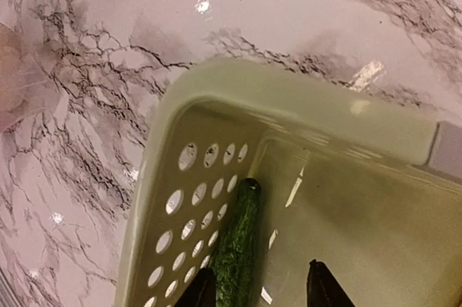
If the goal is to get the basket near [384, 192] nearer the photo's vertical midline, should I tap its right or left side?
right
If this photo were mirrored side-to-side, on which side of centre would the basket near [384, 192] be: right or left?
left
